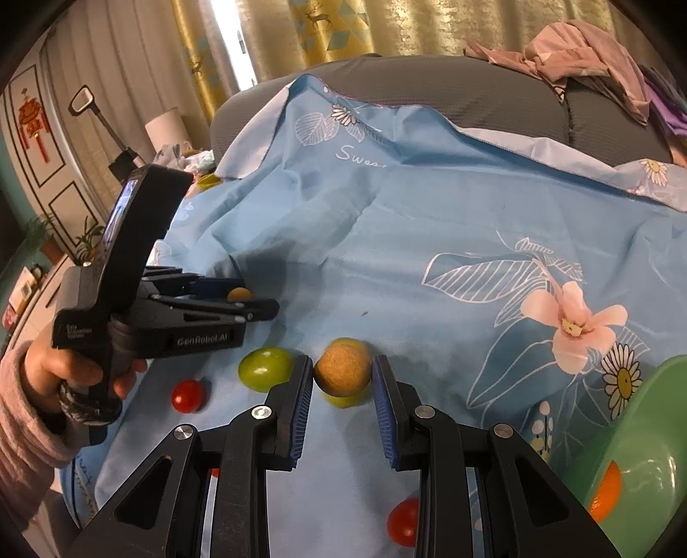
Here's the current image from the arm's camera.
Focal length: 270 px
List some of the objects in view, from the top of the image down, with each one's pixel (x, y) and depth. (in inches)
- white lamp: [168, 128], 28.8 in
- green fruit: [262, 369], 6.5 in
- red cherry tomato: [188, 397], 6.6 in

